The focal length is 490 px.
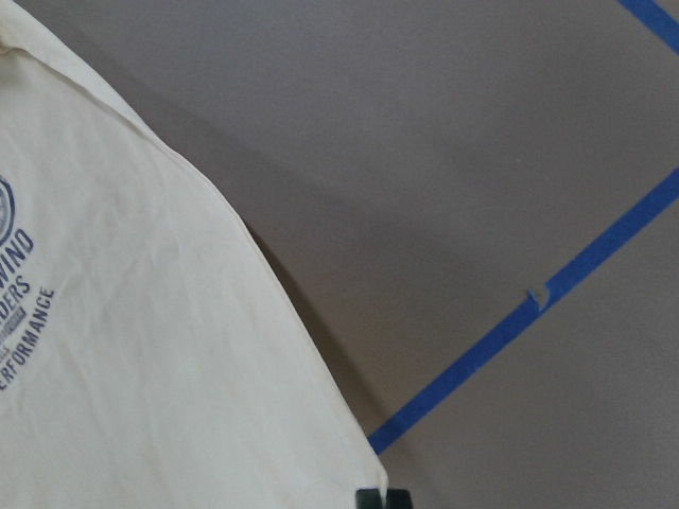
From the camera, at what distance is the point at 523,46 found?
0.238 metres

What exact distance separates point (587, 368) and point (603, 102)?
0.125 m

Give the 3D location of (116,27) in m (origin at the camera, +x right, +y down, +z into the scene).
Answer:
(-0.135, -0.135, 0.293)

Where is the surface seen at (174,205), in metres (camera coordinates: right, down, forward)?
(-0.095, -0.027, 0.282)

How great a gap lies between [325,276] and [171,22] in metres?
0.173

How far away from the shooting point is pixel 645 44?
22.5 centimetres

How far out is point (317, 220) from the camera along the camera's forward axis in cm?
26.1

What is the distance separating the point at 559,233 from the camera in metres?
0.233

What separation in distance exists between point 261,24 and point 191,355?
18.9cm

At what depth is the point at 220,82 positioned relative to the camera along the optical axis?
0.276 meters

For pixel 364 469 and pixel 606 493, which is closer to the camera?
pixel 364 469

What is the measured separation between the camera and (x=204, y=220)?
0.906ft

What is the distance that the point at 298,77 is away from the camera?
0.869ft

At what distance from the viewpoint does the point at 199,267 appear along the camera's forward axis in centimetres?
27.7

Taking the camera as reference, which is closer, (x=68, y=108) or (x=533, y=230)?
(x=533, y=230)

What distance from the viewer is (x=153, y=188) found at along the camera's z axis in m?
0.285

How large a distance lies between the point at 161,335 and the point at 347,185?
0.450ft

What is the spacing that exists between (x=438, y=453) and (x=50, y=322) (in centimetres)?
24.1

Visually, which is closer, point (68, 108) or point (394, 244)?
point (394, 244)

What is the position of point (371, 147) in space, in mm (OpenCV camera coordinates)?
(16, -55, 255)

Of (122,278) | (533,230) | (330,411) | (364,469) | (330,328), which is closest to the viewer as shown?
(364,469)

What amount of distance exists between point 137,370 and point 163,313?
3.8 centimetres

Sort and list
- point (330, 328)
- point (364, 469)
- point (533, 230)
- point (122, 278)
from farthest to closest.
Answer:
point (122, 278), point (330, 328), point (533, 230), point (364, 469)
